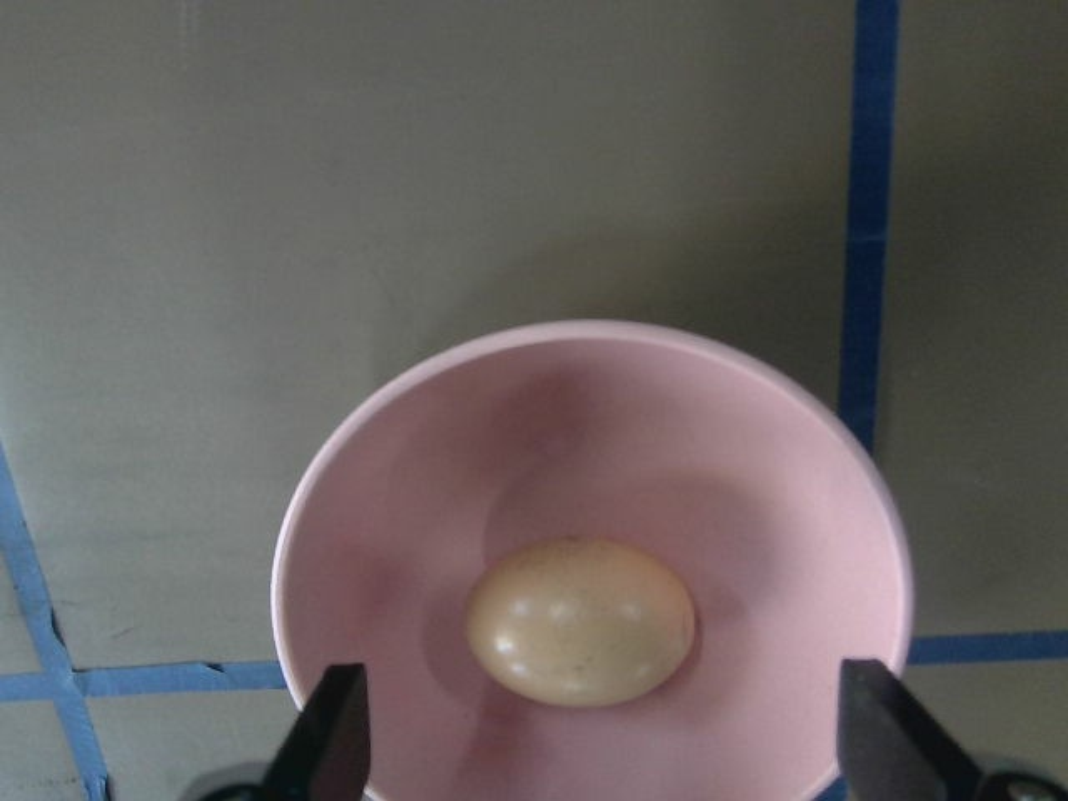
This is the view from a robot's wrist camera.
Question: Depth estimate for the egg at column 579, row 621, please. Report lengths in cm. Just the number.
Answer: 19.0

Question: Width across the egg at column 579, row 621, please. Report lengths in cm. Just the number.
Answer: 5.8

